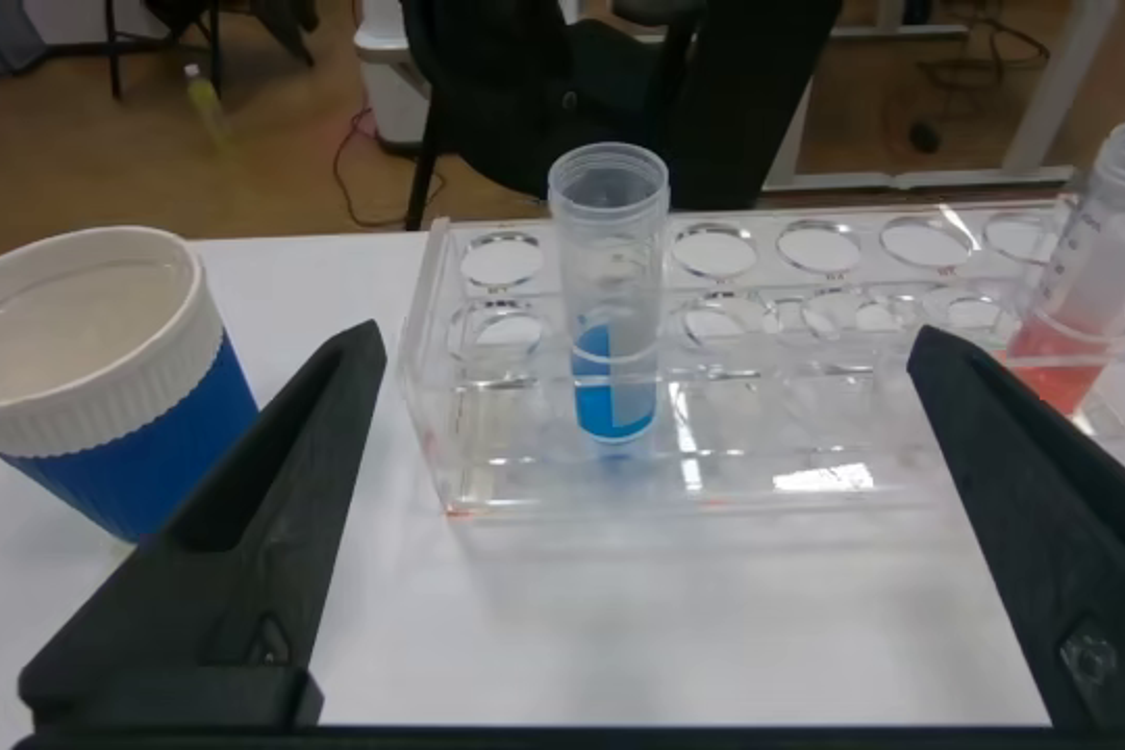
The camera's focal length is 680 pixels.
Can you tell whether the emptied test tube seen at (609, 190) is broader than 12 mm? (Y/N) Y
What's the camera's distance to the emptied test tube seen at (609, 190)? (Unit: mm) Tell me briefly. I'd estimate 174 mm.
